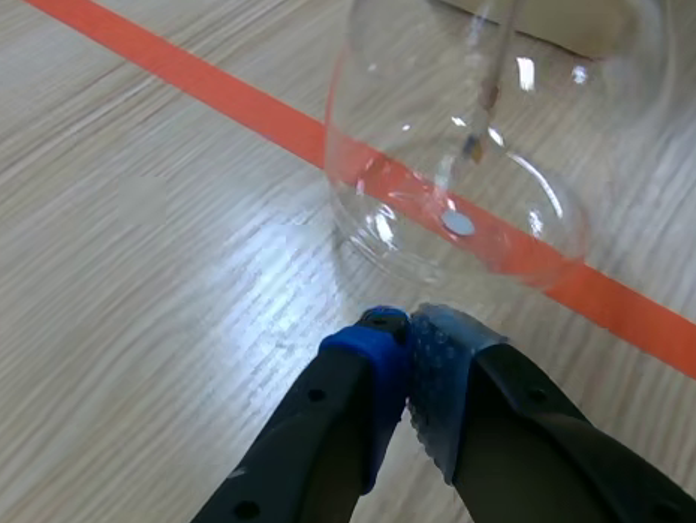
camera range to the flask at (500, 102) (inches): 10
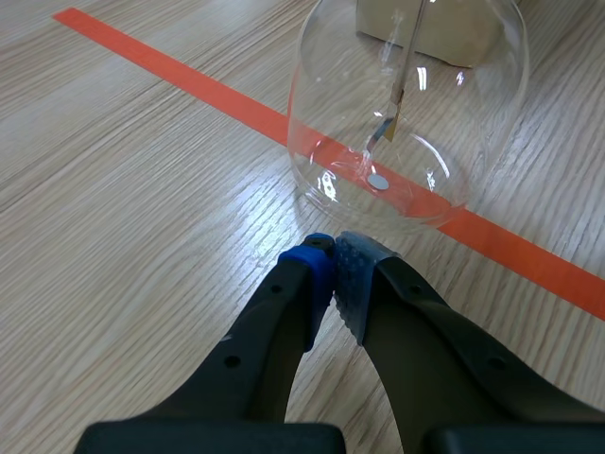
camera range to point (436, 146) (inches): 8
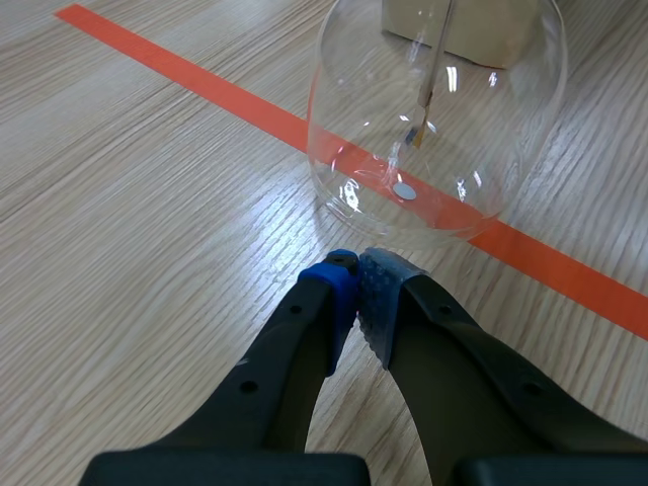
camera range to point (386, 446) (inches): 5
